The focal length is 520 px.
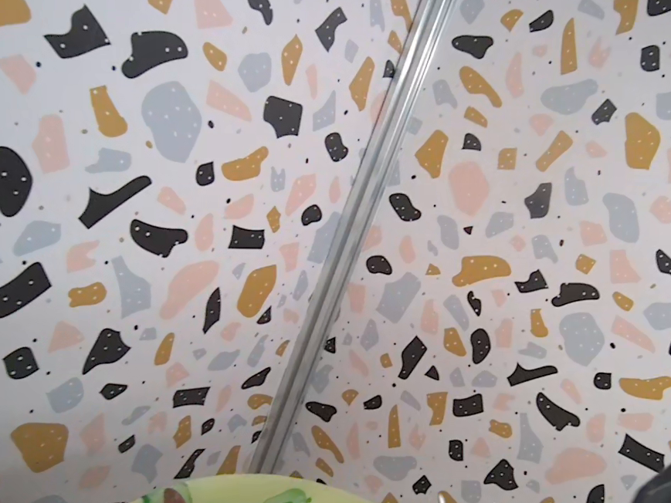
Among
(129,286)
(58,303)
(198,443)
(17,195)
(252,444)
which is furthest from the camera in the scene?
(252,444)

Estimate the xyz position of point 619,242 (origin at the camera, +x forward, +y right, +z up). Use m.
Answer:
(0.564, 0.330, 0.011)

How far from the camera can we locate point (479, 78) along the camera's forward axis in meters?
0.66

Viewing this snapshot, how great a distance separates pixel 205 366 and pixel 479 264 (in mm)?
350

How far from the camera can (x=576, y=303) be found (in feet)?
1.90

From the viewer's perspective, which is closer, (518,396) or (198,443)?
(518,396)

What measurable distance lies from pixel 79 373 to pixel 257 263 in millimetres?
208

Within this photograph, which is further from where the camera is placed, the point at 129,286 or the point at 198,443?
the point at 198,443

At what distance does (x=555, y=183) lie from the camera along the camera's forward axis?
1.991ft

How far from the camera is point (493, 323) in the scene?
2.059 ft

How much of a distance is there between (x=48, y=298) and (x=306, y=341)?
0.35 meters

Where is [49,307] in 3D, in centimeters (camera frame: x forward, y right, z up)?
(46.0, -22.2, -4.7)

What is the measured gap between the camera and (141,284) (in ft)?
1.70

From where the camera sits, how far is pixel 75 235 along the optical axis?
0.46m

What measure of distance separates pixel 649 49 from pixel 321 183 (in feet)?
1.32

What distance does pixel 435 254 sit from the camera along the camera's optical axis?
673 mm

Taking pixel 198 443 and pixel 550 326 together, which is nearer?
pixel 550 326

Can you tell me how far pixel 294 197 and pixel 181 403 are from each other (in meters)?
0.26

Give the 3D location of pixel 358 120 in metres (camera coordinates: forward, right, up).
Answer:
(0.676, 0.035, 0.145)

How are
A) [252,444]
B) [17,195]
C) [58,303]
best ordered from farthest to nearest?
[252,444], [58,303], [17,195]

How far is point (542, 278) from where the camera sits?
0.60 metres

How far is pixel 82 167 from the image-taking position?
44.3cm

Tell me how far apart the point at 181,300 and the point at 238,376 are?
16.1 cm
